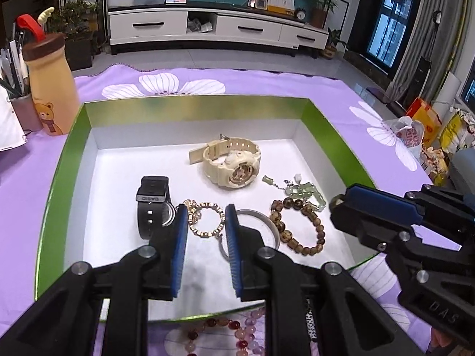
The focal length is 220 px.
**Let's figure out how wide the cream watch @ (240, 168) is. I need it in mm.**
Somewhere near 80 millimetres.

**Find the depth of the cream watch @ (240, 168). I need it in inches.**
I'd say 8.8 inches.

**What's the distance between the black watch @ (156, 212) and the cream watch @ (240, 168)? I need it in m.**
It's about 0.107 metres.

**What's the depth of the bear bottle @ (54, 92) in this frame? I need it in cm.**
That's 23.5 centimetres.

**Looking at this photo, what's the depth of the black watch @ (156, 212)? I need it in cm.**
It's roughly 14.8 centimetres from the lens.

